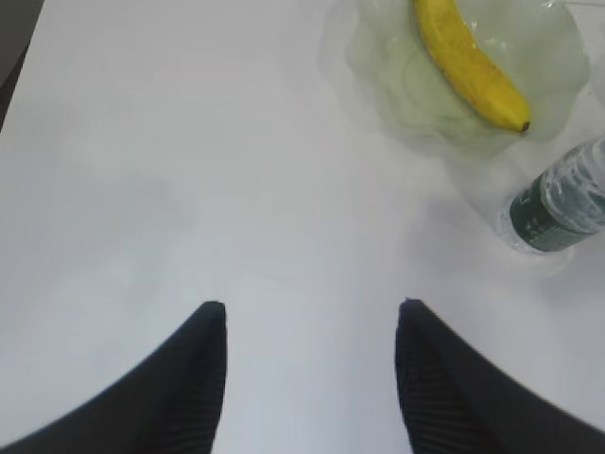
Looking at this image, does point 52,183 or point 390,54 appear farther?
point 390,54

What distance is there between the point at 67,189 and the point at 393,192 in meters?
0.304

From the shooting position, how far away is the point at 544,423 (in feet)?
0.221

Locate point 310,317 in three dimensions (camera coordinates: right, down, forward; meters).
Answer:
(0.006, 0.090, 0.397)

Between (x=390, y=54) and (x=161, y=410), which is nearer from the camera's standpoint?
(x=161, y=410)

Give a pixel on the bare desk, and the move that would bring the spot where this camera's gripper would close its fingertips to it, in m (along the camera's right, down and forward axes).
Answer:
(190, 170), offset (-0.109, -0.071, 0.322)

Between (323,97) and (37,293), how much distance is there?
1.043 feet

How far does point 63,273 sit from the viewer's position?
412 mm

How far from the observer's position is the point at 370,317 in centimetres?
39.7

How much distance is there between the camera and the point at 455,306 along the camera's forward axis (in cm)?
39.9

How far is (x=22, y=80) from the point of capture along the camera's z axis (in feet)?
1.556

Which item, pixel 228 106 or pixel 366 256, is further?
pixel 228 106

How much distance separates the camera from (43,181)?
0.440 metres

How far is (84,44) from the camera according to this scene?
1.602 feet

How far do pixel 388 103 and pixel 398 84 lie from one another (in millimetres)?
24

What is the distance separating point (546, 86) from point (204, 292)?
1.197ft

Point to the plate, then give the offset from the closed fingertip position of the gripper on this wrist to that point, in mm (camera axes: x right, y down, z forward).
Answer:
(558,57), offset (234, -175, 315)

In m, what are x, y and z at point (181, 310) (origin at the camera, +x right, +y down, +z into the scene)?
(-0.105, 0.085, 0.400)

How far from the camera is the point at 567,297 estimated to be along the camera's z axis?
0.401 m
